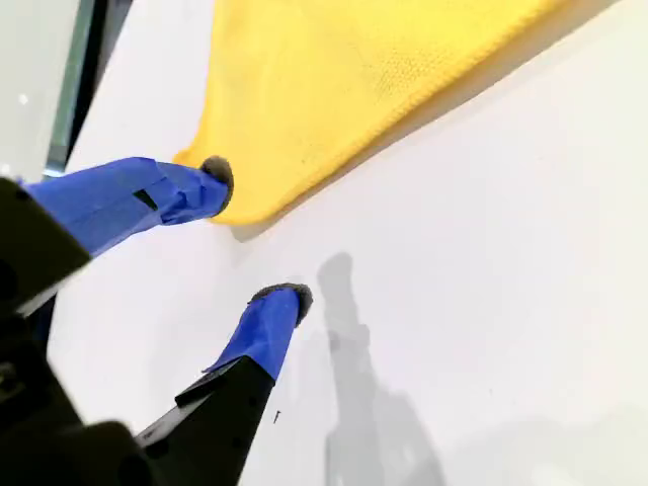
> Say the depth of the spot at <582, 72>. Report lengths in cm. A rough figure will do.
Around 14 centimeters.
> Not the pixel distance, the real one: how far is the spot at <213, 439> from the spot at <418, 73>? Report lengths in cm. A rough figure will do.
My estimate is 15 centimeters.
> Along the viewing direction, how far away is the spot at <213, 439>? Report lengths in cm. A rough figure will do.
8 centimeters, roughly.
> Which sits in front relative to the camera, the spot at <418, 73> or the spot at <550, 398>?
Looks like the spot at <550, 398>.
